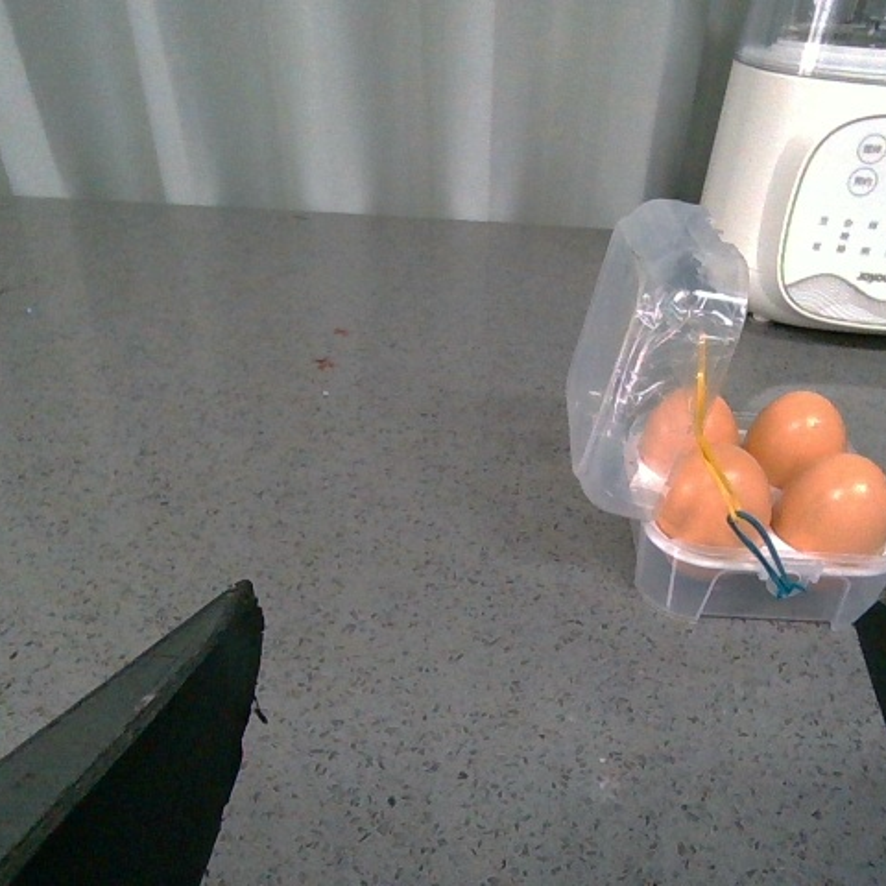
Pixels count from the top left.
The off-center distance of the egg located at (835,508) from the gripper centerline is 11 cm right.
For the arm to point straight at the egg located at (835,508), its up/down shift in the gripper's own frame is 8 cm down.
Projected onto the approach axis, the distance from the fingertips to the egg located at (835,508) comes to 14 cm.
